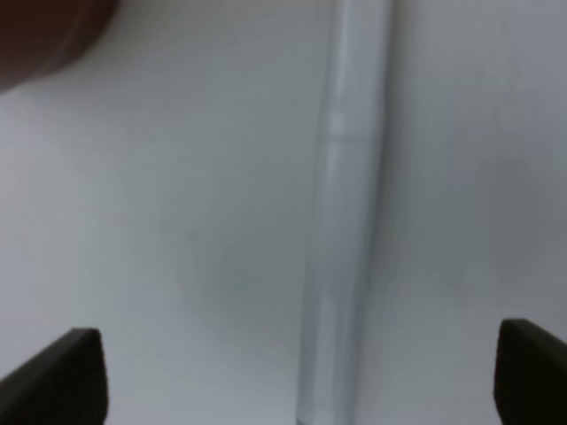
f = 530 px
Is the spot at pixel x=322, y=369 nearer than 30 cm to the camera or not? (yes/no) yes
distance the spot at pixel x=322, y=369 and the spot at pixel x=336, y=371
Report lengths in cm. ~0.4 cm
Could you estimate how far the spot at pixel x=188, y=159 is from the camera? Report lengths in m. ~0.155 m
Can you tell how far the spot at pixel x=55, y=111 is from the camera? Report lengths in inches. ~6.1 in
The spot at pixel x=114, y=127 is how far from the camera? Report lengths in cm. ~15.5 cm
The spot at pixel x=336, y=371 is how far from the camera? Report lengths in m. ~0.159 m
